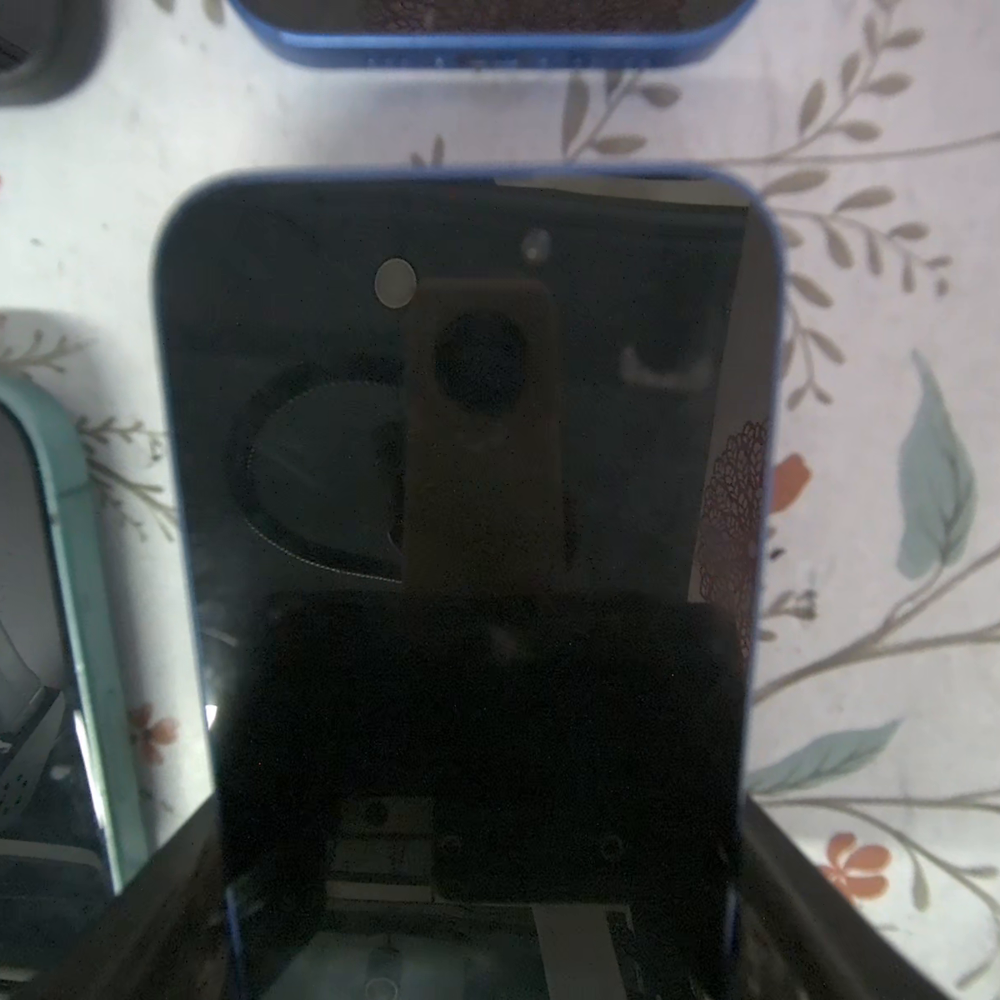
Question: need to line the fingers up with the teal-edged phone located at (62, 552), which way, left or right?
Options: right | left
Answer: left

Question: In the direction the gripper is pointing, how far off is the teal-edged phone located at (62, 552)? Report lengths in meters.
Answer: 0.006 meters

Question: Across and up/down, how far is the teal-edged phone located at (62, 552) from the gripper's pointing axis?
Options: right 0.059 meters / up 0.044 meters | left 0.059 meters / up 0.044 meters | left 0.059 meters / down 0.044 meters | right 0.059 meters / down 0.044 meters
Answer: left 0.059 meters / up 0.044 meters

